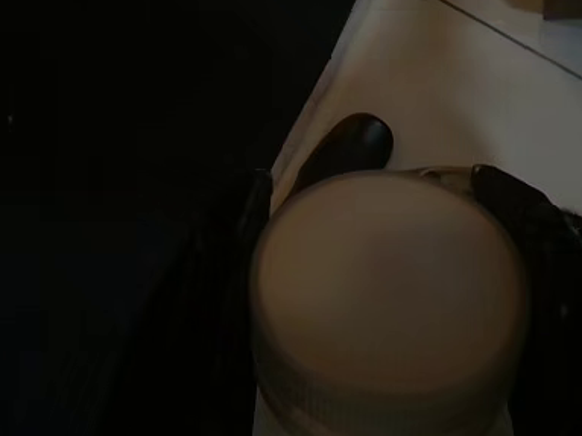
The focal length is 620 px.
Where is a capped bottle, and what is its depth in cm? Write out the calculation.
Position in the image: (391, 316)
Edges: (253, 330), (523, 343)
Size in the image = sqrt((523 - 253)^2 + (343 - 330)^2) = 270 px
Actual size: about 3.3 cm
Depth = focal length * actual size / size in the image = 620 * 3.3 / 270 = 7.6 cm
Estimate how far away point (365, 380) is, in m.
0.071
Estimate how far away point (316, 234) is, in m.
0.082
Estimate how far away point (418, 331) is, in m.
0.074
